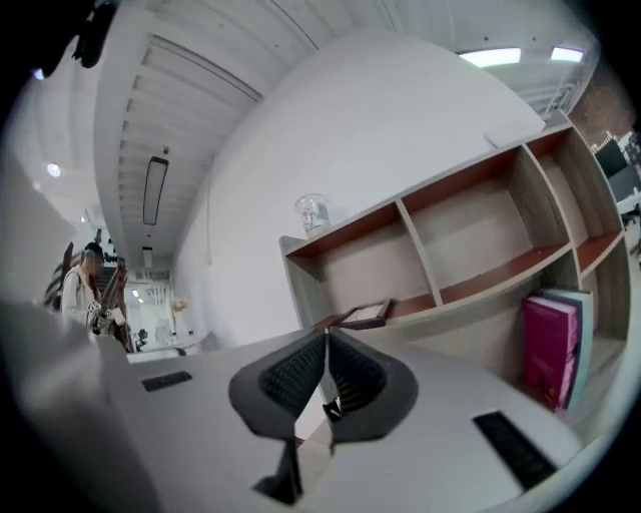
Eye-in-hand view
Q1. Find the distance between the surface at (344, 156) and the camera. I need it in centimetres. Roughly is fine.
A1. That's 47 centimetres.

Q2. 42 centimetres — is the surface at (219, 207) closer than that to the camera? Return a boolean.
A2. False

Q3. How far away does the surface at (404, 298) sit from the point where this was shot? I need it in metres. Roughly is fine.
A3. The surface at (404, 298) sits about 0.35 metres away.

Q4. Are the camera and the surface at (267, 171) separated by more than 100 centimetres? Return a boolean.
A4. False

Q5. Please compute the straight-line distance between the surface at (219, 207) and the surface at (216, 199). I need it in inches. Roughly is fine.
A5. My estimate is 6 inches.

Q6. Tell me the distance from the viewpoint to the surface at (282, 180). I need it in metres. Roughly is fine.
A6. About 0.63 metres.

